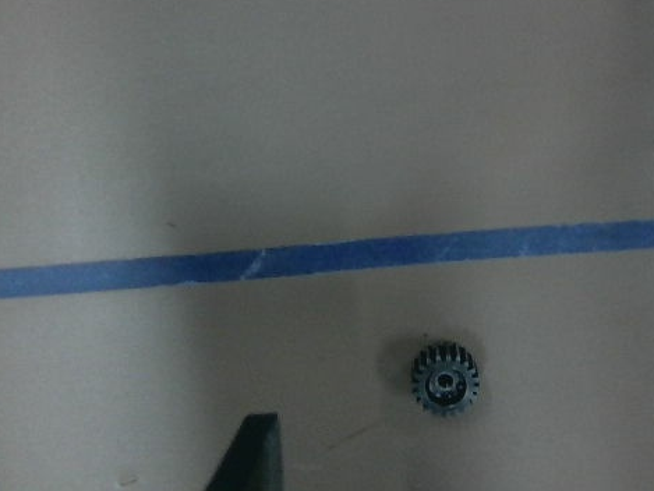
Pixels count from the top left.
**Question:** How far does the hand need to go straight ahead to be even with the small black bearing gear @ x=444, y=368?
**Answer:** About 3.3cm

